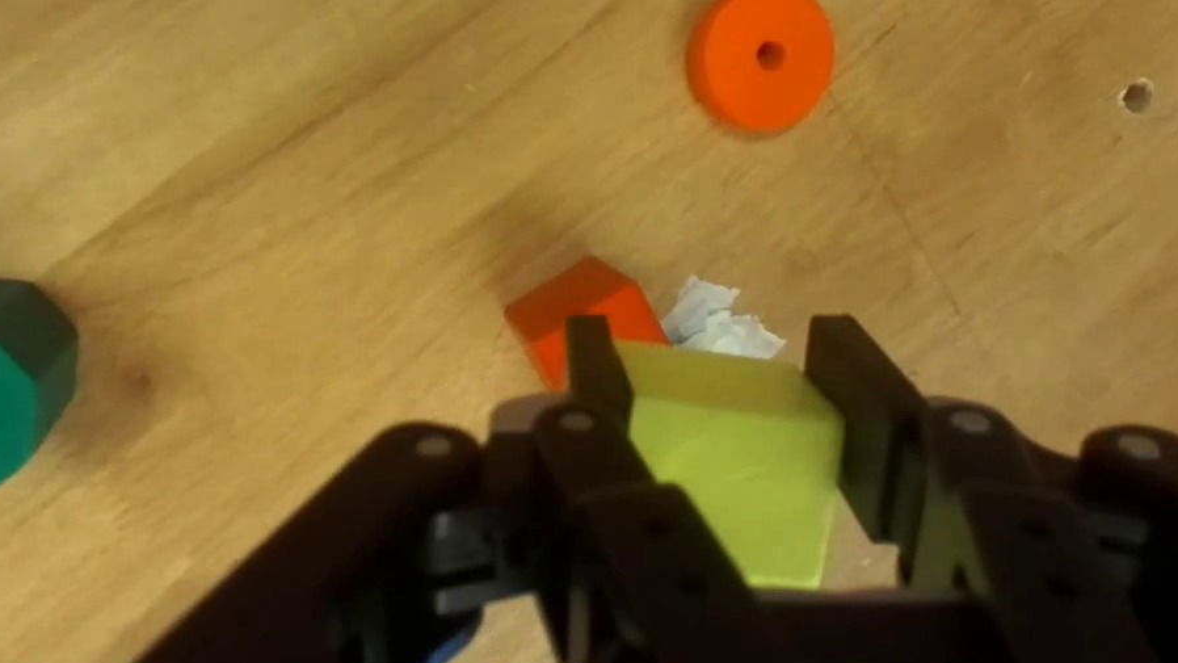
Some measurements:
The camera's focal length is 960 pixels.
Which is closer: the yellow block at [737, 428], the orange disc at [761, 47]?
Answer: the yellow block
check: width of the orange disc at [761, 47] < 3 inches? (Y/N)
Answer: Y
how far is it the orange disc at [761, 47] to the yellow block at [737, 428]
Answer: 5.0 inches
